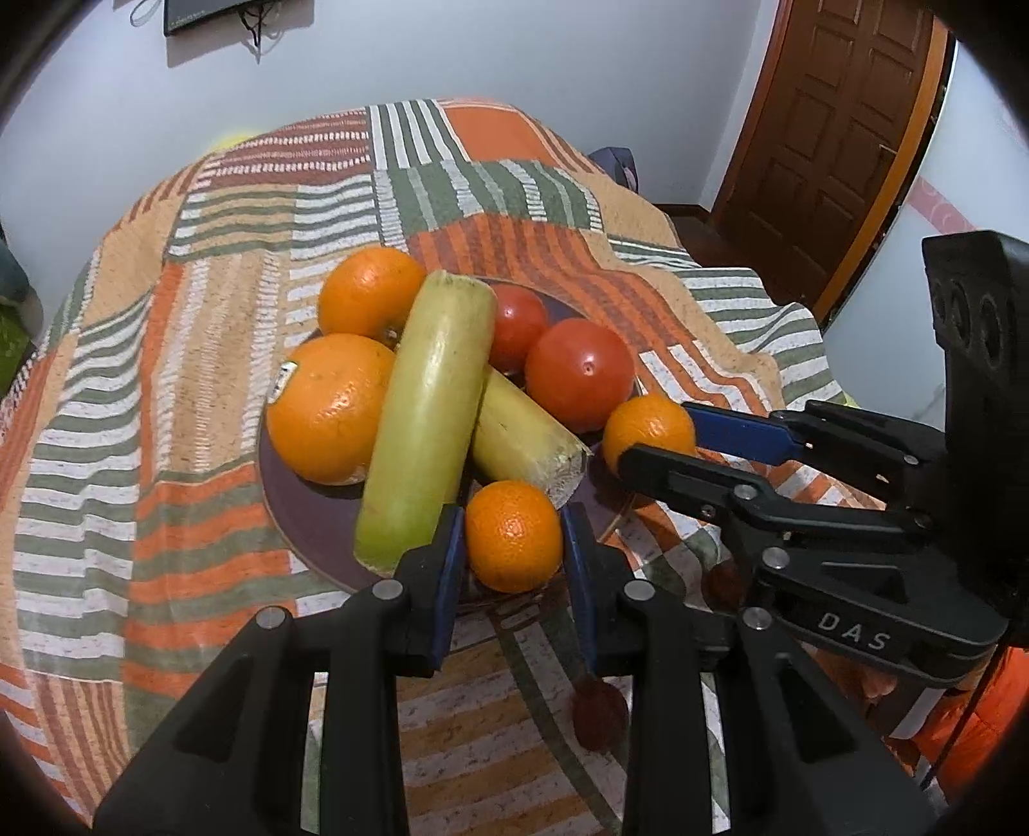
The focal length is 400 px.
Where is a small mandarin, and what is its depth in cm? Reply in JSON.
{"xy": [514, 546], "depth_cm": 10.3}
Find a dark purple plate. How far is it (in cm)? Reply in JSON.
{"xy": [302, 514], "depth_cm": 15.1}
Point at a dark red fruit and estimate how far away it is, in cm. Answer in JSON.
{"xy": [599, 714], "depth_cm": 10.6}
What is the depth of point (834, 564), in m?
0.064
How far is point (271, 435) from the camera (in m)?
0.140
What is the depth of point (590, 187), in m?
0.382
